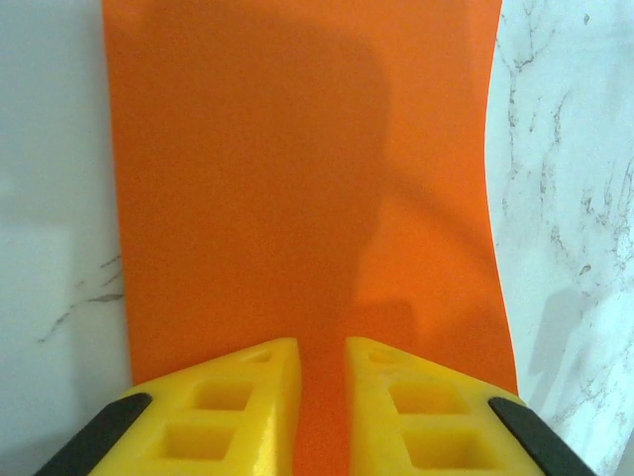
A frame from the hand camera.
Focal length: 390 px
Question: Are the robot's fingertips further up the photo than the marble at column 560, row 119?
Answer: No.

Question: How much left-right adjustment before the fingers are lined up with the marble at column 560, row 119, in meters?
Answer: Probably 0.089 m to the right.

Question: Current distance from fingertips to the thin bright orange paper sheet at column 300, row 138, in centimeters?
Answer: Roughly 5.3 cm.

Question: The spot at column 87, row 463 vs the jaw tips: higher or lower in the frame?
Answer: In the frame, the spot at column 87, row 463 appears lower than the jaw tips.

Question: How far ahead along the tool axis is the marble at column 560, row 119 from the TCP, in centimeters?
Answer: Estimated 8.0 cm.

